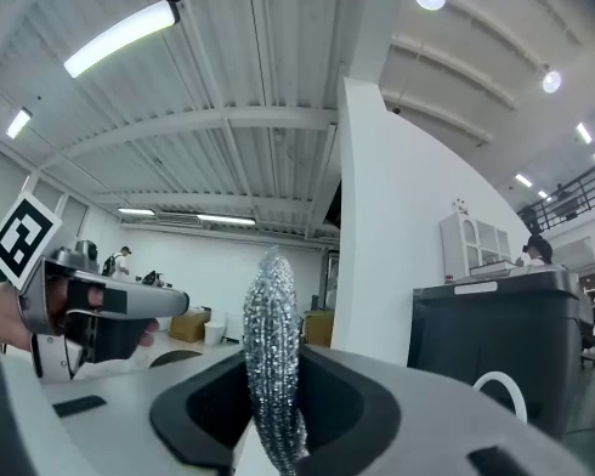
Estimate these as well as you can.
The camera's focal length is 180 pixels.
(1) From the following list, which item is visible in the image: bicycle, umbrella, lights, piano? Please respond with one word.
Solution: Lights
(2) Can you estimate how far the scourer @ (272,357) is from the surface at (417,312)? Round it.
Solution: I get 75 centimeters.
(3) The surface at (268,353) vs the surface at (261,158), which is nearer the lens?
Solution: The surface at (268,353) is in front.
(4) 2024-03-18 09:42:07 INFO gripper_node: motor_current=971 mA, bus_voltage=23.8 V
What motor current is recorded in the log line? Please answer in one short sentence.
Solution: The recorded motor current is 971 mA.
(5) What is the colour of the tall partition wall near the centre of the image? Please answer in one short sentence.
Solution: The partition wall is white.
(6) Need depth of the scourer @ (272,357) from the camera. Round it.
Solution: Looks like 7 centimeters.
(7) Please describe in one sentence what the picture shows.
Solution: The picture shows a wide-angle view of a large indoor space with a ribbed ceiling, in which a shiny silver object is held between dark gripper jaws while a hand grasps another device on the left.
